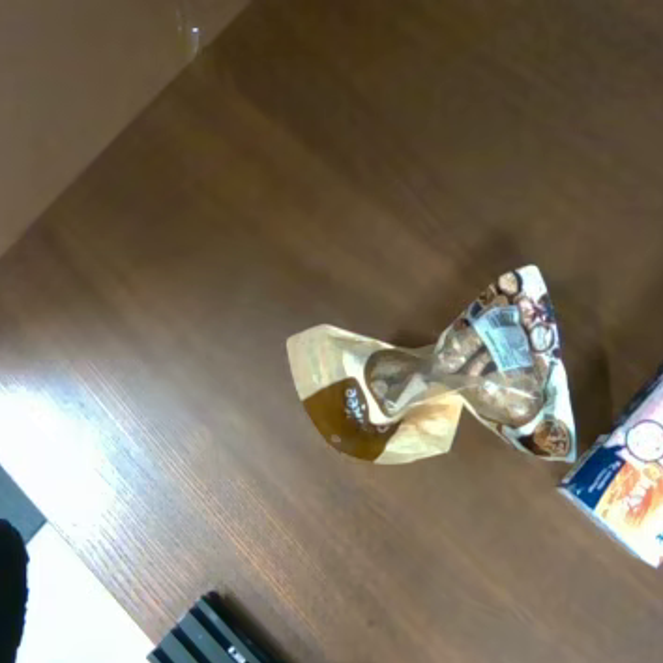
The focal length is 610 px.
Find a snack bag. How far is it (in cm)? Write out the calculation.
Position in the image: (388, 394)
Edge pixels: (319, 429), (560, 360)
Size in pixels = sqrt((560 - 319)^2 + (429 - 360)^2) = 251 px
Actual size: about 17.9 cm
Depth = focal length * actual size / size in pixels = 610 * 17.9 / 251 = 43.5 cm
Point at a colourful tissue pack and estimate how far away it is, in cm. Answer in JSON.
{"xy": [645, 480], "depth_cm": 39.2}
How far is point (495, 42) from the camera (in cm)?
54.0
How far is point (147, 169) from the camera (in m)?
0.558
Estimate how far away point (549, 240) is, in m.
0.495
